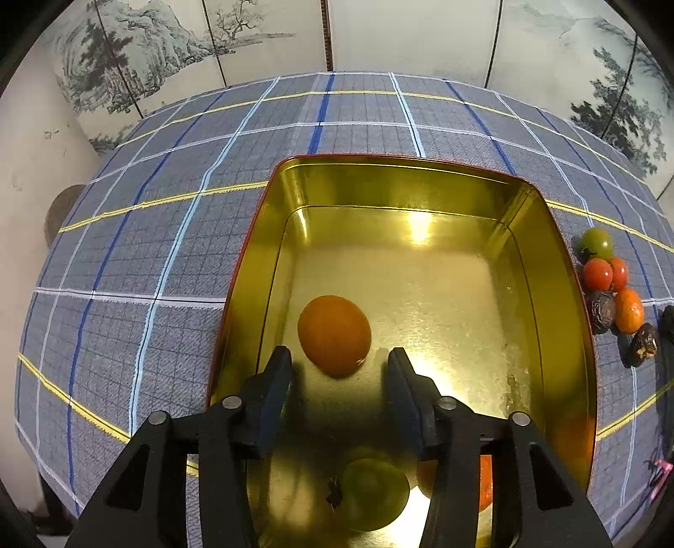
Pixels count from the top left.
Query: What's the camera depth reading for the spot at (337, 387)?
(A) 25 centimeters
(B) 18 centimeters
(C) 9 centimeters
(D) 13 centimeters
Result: (D) 13 centimeters
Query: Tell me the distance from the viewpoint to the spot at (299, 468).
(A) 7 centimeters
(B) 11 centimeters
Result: (B) 11 centimeters
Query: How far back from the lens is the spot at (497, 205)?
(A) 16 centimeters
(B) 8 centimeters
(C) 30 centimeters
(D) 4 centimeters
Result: (A) 16 centimeters
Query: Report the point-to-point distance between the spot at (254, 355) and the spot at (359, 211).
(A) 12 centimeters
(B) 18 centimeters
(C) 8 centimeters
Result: (A) 12 centimeters
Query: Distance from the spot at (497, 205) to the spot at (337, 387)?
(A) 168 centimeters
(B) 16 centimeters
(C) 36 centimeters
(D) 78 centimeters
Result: (B) 16 centimeters
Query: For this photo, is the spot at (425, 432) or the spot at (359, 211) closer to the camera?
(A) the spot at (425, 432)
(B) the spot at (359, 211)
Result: (A) the spot at (425, 432)
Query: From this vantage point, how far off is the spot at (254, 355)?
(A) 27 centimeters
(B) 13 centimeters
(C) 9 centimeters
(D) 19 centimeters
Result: (B) 13 centimeters
